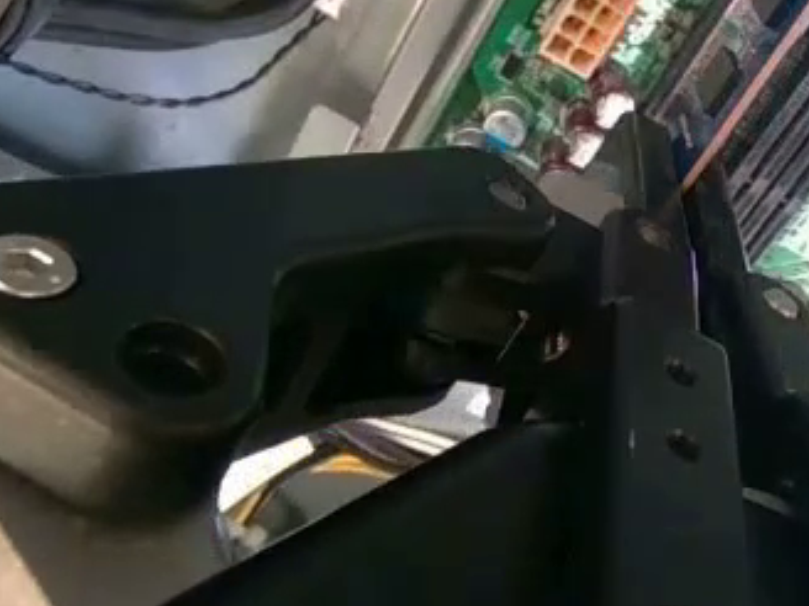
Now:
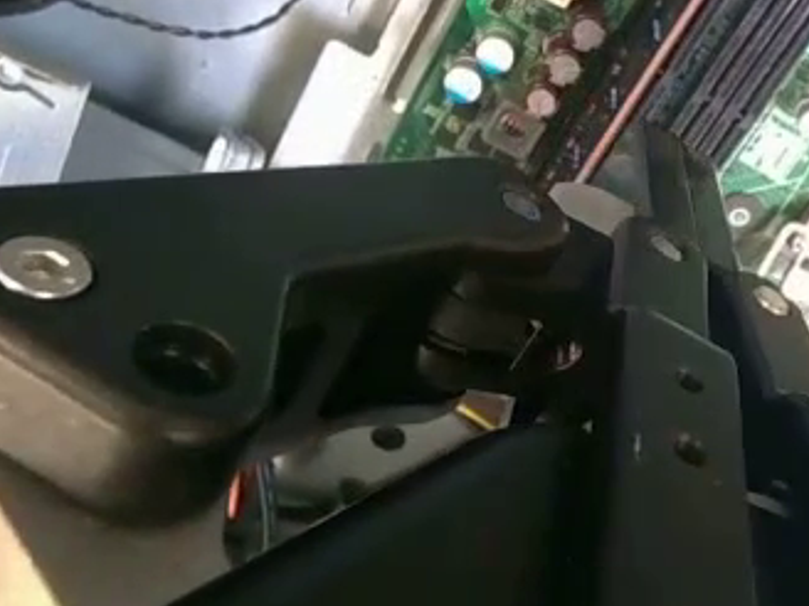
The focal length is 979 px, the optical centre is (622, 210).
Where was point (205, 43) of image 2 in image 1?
[171, 112]
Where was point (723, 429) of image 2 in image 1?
on the gripper
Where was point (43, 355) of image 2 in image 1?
on the gripper
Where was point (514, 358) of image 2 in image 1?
on the gripper
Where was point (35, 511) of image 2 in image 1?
on the gripper
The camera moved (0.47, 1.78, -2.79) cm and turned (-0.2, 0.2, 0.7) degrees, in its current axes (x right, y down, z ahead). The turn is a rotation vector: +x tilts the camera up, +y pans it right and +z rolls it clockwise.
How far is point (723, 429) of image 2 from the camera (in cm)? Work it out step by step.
Same point in image 1: it moves with the camera, so can't triangulate
Depth by eye ≈ 8.7 cm
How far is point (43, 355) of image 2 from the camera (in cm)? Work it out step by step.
Same point in image 1: it moves with the camera, so can't triangulate
Depth by eye ≈ 6.3 cm
